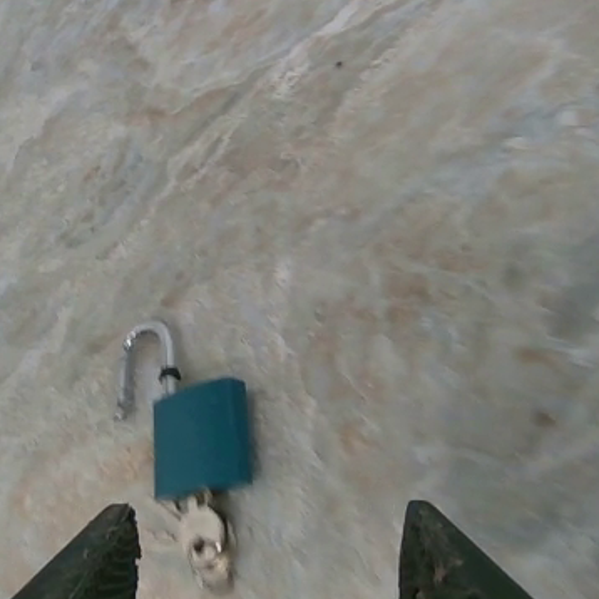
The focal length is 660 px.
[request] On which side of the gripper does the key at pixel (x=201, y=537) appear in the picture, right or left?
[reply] Left.
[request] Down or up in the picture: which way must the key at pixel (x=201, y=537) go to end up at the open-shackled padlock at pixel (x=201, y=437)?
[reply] Up.
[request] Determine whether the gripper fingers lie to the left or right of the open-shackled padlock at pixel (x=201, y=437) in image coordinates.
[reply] Right.
